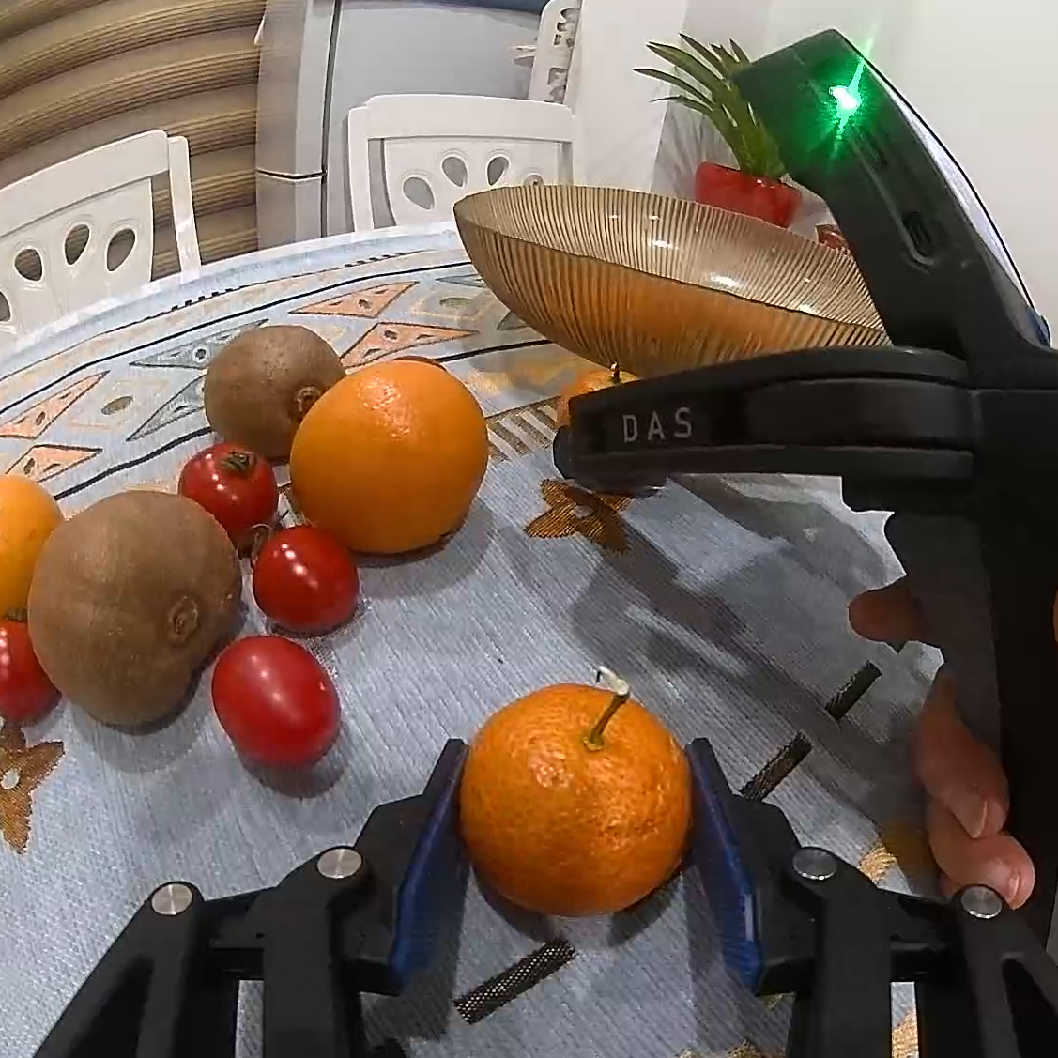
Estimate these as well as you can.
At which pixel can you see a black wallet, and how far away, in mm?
I can't answer that: there isn't a black wallet in the photo.

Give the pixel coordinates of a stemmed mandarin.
x=575, y=799

